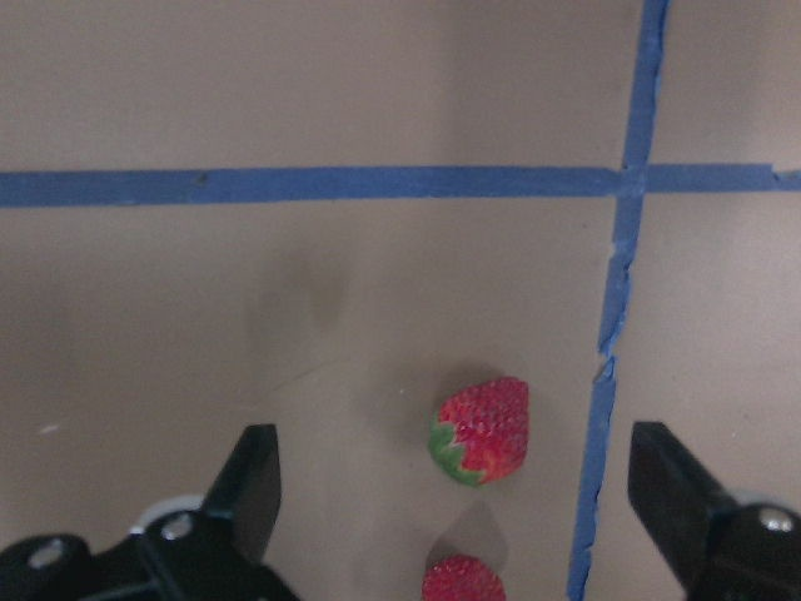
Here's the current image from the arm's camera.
Question: how far is the red strawberry at column 479, row 428 away from the gripper tips
Give it in cm.
Answer: 2.5

